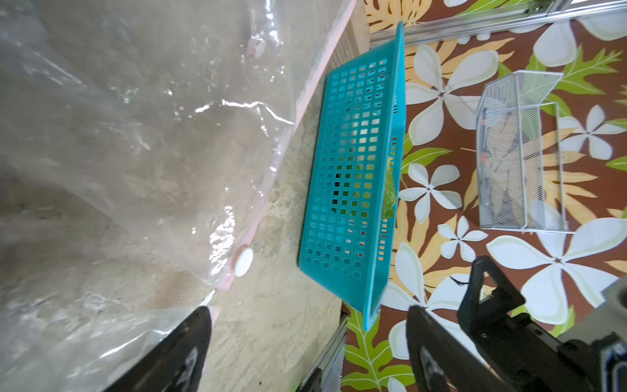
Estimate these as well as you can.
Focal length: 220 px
1. How far does the arm still need to advance before the fingertips are even with the blue basket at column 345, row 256 in millimetres?
133 mm more.
2. Does the blue basket appear on the left or right relative to the tool tip?
Right!
